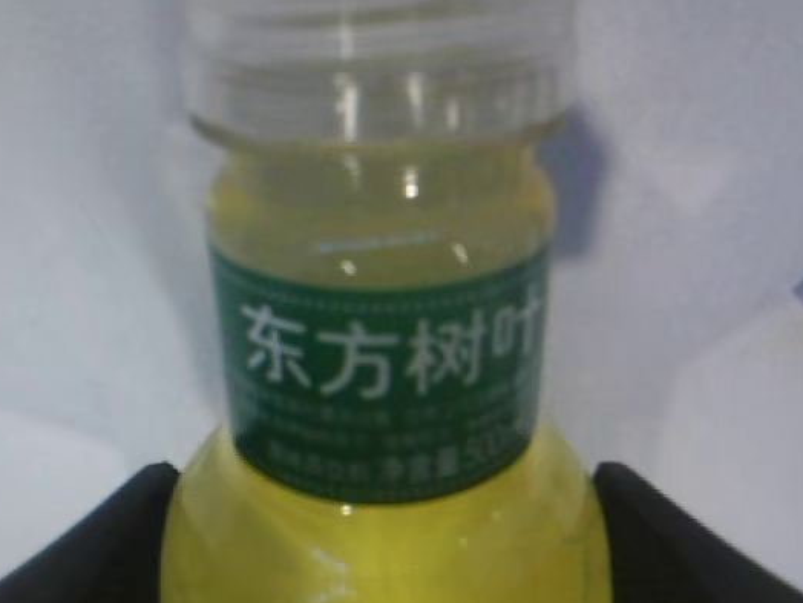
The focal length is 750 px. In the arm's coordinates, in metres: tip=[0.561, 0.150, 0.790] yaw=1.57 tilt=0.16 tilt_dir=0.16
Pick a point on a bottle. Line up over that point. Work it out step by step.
Bottle: pixel (385, 534)
Going straight down, the gripper lands at: (379, 426)
Gap right in the picture ≈ -0.001 m
Gap up in the picture ≈ 0.026 m (as if seen from straight overhead; perspective puts the point's pixel below the landing spot)
Picture right, in the arm's axes = (cos(yaw), sin(yaw)) = (cos(1.57), sin(1.57)) = (0.001, 1.000)
Picture up, in the arm's axes = (-sin(yaw), cos(yaw)) = (-1.000, 0.001)
Move = gap right × picture right + gap up × picture up = -0.001 × (0.001, 1.000) + 0.026 × (-1.000, 0.001) = (-0.026, -0.001) m
Goal = tip + move = (0.561, 0.150) + (-0.026, -0.001) = (0.535, 0.149) m
Length of the move = √((-0.026)² + (-0.001)²) = 0.026 m
Lined up before moving (within 0.02 m)? 0.026 ≥ 0.02, so no
